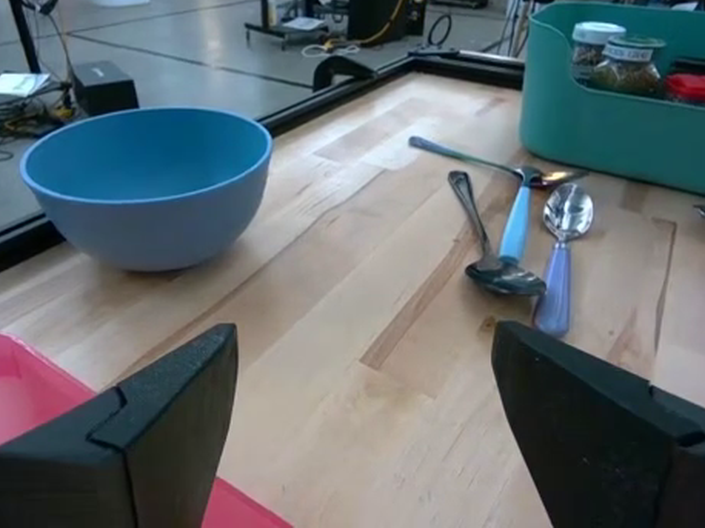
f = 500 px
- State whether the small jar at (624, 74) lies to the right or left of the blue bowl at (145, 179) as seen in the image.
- Right
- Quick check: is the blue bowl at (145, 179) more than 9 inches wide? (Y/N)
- N
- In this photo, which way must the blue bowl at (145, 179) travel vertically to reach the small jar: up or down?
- Up
